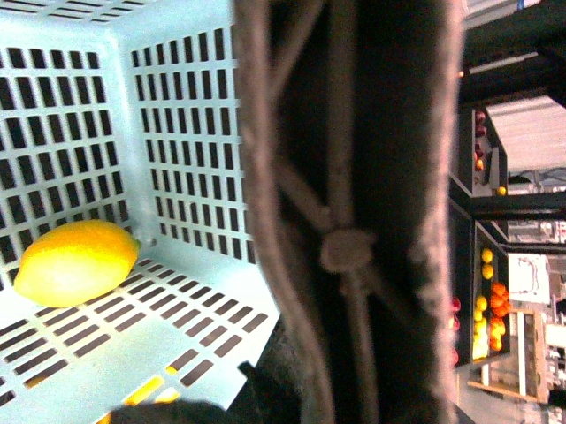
1. Is it the lemon located at <75, 261> or the point at <222, 261> that's farther from the camera? Tell me briefly.
The point at <222, 261>.
2. Camera distance of the point at <64, 175> (mm)? Tell me briefly.
About 279 millimeters from the camera.
3. Give the range difference of the point at <141, 72> relative to the point at <38, 327>. In mm, please. Tell me briefly.
Estimated 40 millimeters.
4. In three-dimensional space, how far apart are the point at <55, 289> and the lemon located at <75, 261> (mm)? Tell me briefly.
My estimate is 23 millimeters.
5. Please estimate how far the point at <222, 261> lies from the point at <141, 72>. In mm, please. Tell me briefly.
About 171 millimeters, straight-line.
6. Find the distance between the point at <38, 327> and the point at <12, 181>. In mm, please. Tell me briefly.
About 107 millimeters.
